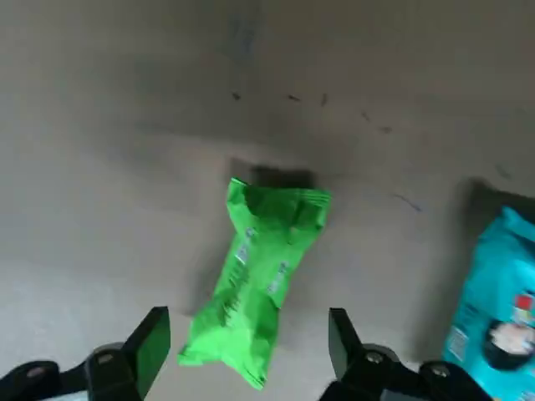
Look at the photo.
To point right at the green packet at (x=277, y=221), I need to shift 0.013 m right and 0.041 m up.
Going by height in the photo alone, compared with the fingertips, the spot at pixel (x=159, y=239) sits higher.
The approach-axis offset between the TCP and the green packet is 0.024 m.
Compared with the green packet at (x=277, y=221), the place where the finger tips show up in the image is lower.
